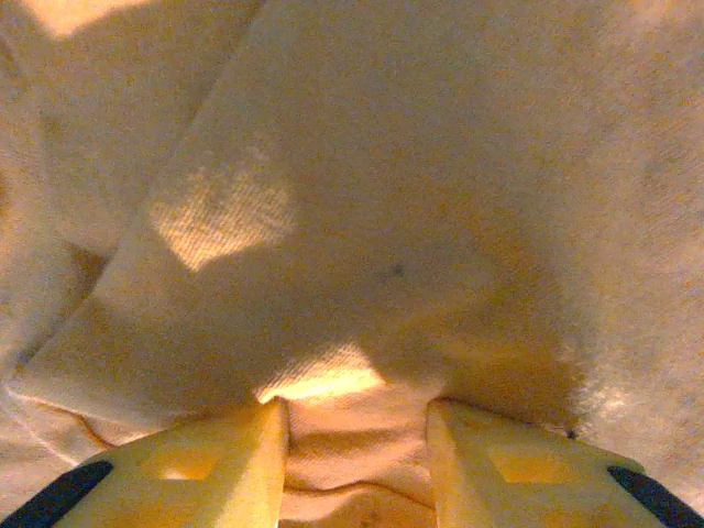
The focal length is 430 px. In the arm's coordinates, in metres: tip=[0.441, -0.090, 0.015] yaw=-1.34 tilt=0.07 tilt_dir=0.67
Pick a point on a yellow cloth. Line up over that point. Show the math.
Yellow cloth: pixel (352, 450)
Spot straight below the gripper: (357, 419)
Error right in the image ≈ -0.001 m
Error up in the image ≈ -0.009 m
Image right, in the arm's axes = (cos(yaw), sin(yaw)) = (cos(-1.34), sin(-1.34)) = (0.229, -0.973)
Image up, in the arm's axes = (-sin(yaw), cos(yaw)) = (0.973, 0.229)
Move = error right · image right + error up · image up = -0.001 · (0.229, -0.973) + (-0.009) · (0.973, 0.229) = (-0.009, -0.001) m
New position = tip + move = (0.441, -0.090) + (-0.009, -0.001) = (0.432, -0.091) m
Length of the move = √((-0.009)² + (-0.001)²) = 0.009 m
Lined up before the move (within 0.02 m)? 0.009 < 0.02, so yes
